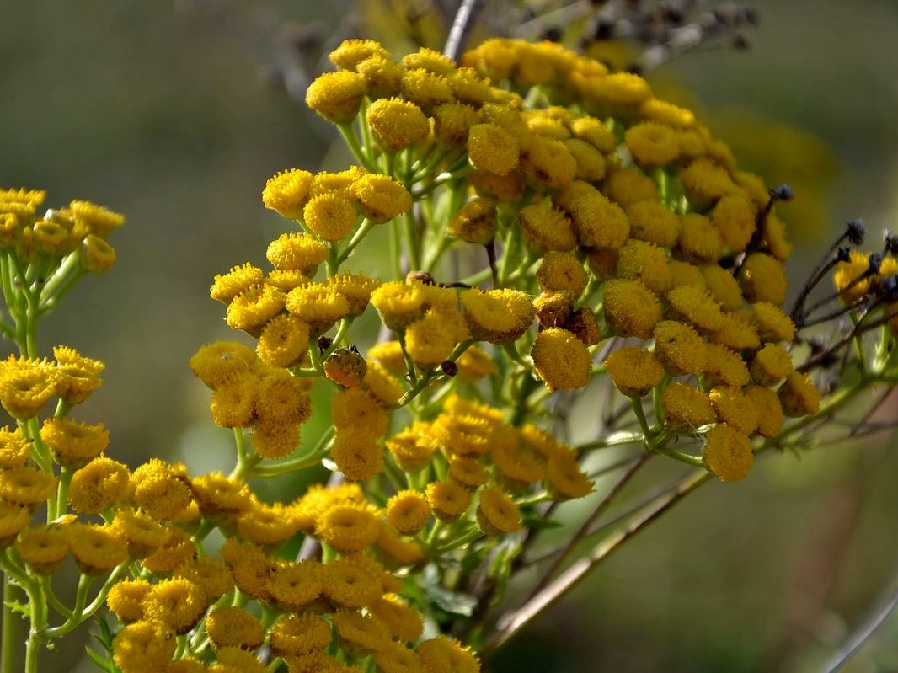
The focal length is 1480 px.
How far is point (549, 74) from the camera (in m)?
0.264
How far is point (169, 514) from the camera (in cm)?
21.2
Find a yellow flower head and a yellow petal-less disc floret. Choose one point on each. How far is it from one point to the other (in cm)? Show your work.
Yellow flower head: at (221, 362), depth ≈ 21.8 cm
Yellow petal-less disc floret: at (560, 360), depth ≈ 21.7 cm
Difference across the image ≈ 5.0 cm
Depth difference = 21.8 - 21.7 = 0.1 cm
Total distance = √(difference across the image² + depth difference²) = √(5.0² + 0.1²) = 5.0 cm
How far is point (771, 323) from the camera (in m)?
0.229
